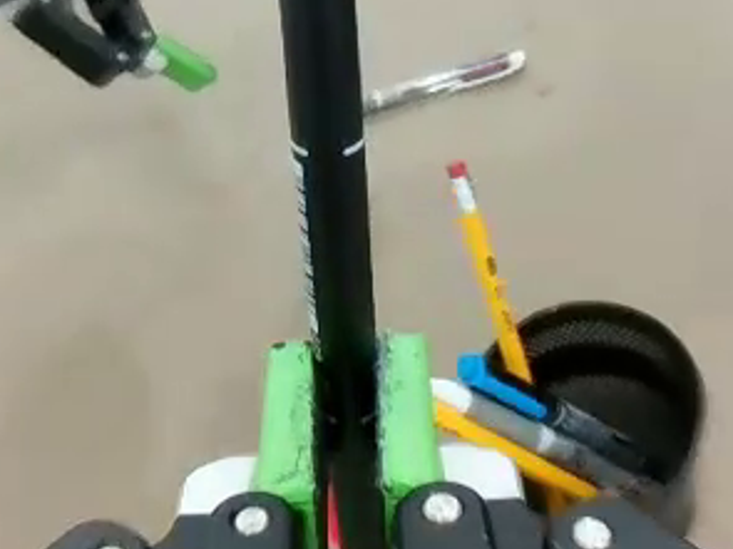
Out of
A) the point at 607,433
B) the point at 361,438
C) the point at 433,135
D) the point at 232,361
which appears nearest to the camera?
the point at 361,438

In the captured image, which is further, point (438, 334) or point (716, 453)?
point (438, 334)

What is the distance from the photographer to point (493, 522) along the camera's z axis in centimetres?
10.4

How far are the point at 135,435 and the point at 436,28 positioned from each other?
31.1cm

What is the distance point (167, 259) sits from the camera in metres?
0.514

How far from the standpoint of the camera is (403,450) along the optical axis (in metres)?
0.117

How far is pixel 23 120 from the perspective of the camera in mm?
631

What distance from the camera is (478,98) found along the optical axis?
1.691 ft

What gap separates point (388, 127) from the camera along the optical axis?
1.713ft

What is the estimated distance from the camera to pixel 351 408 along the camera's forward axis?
0.142 metres

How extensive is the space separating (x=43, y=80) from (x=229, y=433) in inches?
14.18

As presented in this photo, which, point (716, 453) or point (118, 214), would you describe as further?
point (118, 214)

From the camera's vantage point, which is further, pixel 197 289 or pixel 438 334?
pixel 197 289

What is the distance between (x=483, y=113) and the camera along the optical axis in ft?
1.667

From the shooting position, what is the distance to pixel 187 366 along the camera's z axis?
0.468 metres

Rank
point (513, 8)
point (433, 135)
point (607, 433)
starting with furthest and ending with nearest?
point (513, 8) > point (433, 135) > point (607, 433)

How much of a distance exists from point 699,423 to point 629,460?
0.039 m

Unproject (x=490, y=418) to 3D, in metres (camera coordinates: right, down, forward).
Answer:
(0.041, 0.048, 0.296)

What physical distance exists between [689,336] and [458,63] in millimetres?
228

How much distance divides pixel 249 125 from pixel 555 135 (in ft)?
0.631

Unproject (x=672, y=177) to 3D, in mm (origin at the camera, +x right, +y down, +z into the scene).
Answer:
(159, -48, 448)

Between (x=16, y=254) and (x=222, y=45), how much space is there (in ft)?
0.665

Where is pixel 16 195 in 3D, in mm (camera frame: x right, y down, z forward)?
(-241, -52, 586)
